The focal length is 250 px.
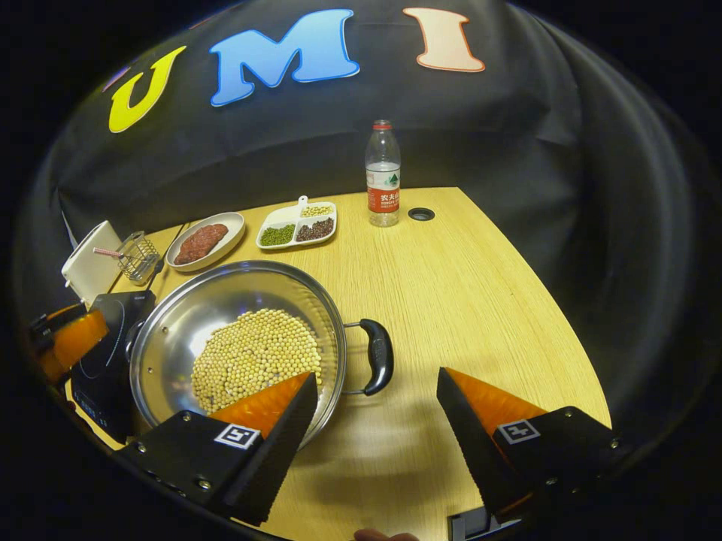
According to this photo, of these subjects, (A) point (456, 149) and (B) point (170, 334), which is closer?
(B) point (170, 334)

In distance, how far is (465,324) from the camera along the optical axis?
10.68 inches

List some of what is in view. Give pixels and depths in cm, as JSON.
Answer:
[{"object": "pot", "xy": [204, 306], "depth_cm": 27.9}]

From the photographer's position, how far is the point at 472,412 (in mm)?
84

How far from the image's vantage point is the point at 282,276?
27.2 centimetres

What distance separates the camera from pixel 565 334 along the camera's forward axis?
22.7 cm

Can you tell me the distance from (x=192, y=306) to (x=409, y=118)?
22.59 inches

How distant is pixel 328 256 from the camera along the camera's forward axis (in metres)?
0.404

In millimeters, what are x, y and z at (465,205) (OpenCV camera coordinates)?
(237, -170, 496)

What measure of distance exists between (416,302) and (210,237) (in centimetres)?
45.9

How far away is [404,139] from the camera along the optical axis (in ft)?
1.546

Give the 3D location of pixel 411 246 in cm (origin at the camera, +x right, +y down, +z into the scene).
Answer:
(8.4, -4.6, 40.0)

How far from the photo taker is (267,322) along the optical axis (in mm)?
287

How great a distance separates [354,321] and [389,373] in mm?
129

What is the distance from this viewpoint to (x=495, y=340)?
24.7cm

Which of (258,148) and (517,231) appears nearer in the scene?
(258,148)

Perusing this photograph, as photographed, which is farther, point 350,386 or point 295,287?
point 295,287

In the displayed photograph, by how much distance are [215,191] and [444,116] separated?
0.605m
